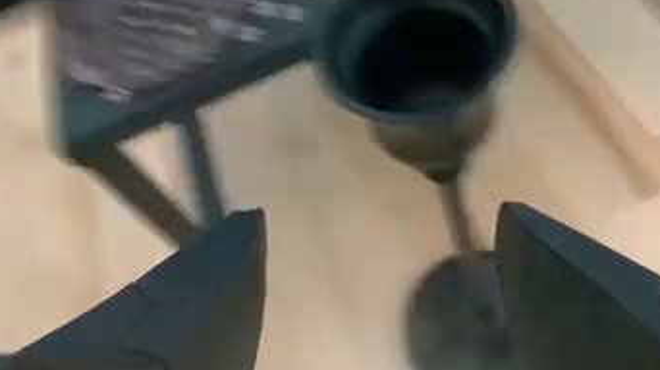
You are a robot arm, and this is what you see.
**Does reaching the black holder at x=417, y=35 mean moving the hand left or right?**
right

**Up or down from the gripper's aim in the wrist cam: how far to the black holder at x=417, y=35 (meters)? Digits only. Positive means up.**
0.017

**if the hand moves 0.1 m straight ahead, does it still fall short of the black holder at x=417, y=35
Reply YES or NO.**
NO

